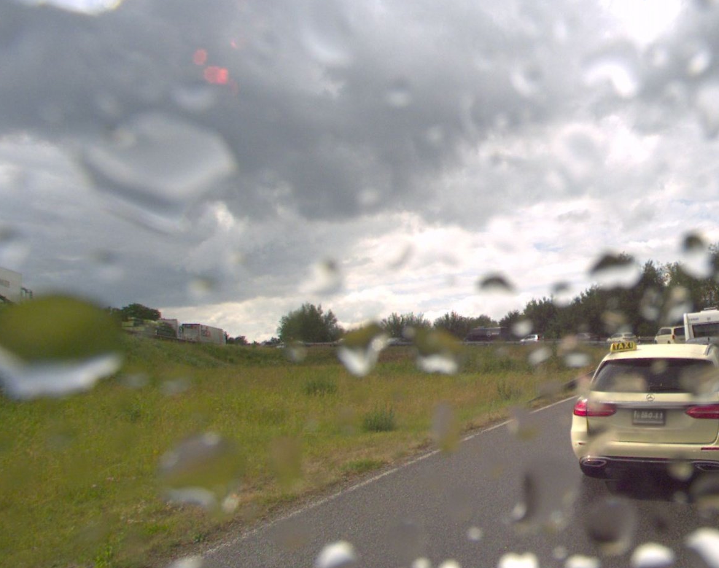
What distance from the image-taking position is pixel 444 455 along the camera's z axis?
26.3 feet

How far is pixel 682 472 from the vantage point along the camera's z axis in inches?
186

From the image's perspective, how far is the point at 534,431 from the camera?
9.59 meters

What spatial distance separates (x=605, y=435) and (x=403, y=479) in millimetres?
2518

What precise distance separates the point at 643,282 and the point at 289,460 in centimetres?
7159

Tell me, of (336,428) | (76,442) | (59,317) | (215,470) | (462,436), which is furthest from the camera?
(59,317)

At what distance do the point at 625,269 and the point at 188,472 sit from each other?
72469 mm

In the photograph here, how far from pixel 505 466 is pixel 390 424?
5.16 m

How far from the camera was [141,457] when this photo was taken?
9.74m

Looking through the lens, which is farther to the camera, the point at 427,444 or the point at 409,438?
the point at 409,438

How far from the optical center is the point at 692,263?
2470 inches

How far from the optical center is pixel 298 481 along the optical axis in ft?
24.6

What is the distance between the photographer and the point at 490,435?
31.1 ft

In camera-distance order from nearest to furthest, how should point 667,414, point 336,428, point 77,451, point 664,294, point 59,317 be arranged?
point 667,414, point 77,451, point 336,428, point 59,317, point 664,294

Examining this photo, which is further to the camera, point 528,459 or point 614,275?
point 614,275

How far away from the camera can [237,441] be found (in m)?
10.9

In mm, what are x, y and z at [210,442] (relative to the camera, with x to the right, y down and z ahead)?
(-2197, 2530, 10515)

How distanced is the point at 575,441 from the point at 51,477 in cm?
691

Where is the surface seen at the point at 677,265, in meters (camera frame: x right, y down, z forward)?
(40.16, -2.93, 68.76)

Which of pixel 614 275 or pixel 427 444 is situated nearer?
pixel 427 444

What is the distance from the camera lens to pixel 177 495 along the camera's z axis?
7450 mm

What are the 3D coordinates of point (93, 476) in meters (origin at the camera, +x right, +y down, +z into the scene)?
(-3.15, 2.43, 8.69)

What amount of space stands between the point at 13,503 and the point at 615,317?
228 feet
